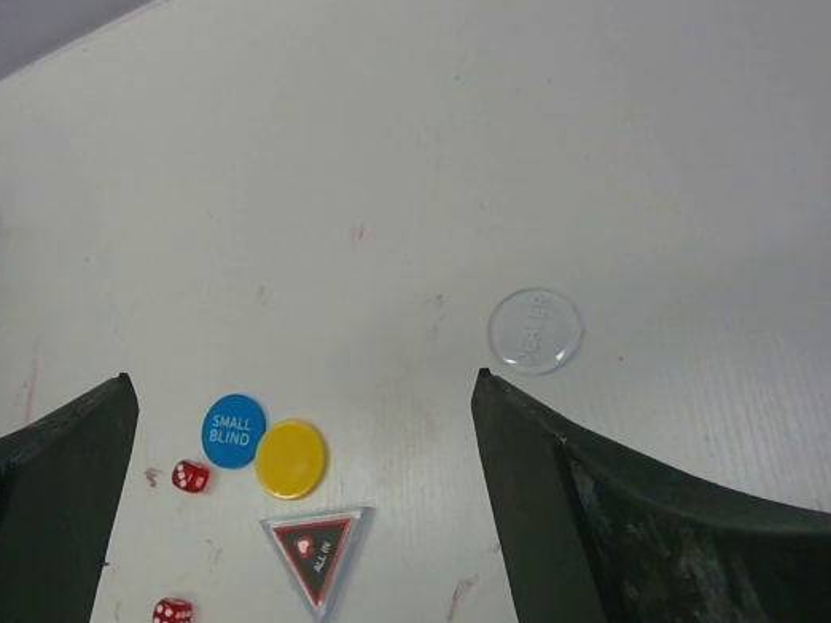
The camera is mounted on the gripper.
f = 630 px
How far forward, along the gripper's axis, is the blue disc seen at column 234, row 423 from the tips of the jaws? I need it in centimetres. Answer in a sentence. For the fingertips to be even with the blue disc seen at column 234, row 423, the arm must advance 13.3 cm.
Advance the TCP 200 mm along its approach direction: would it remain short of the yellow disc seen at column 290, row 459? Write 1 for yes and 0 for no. 0
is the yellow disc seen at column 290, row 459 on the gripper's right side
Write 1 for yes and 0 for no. 0
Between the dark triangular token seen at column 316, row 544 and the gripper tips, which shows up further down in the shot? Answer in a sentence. In the shot, the dark triangular token seen at column 316, row 544 appears further down.
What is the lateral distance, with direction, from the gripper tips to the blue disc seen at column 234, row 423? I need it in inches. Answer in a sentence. Laterally, the blue disc seen at column 234, row 423 lies away from the gripper tips by 2.2 in left.
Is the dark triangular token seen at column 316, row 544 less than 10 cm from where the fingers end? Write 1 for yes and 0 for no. 0
